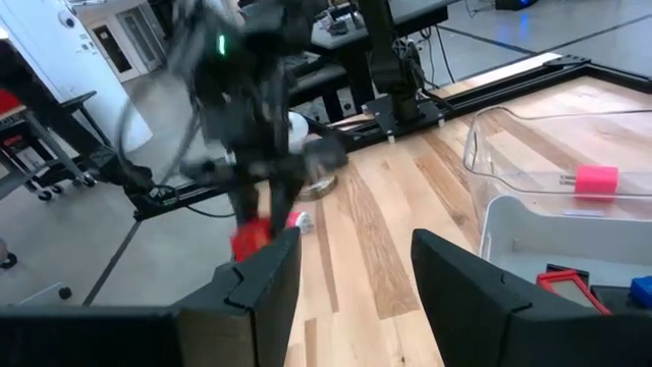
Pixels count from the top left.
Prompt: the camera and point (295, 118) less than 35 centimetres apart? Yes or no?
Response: no

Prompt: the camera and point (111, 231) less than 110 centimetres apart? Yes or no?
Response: no

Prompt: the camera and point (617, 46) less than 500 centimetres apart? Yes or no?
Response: yes

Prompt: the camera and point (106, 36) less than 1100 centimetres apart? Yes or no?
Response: yes

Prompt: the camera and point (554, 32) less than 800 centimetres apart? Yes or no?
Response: yes

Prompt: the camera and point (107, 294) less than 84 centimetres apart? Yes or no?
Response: no

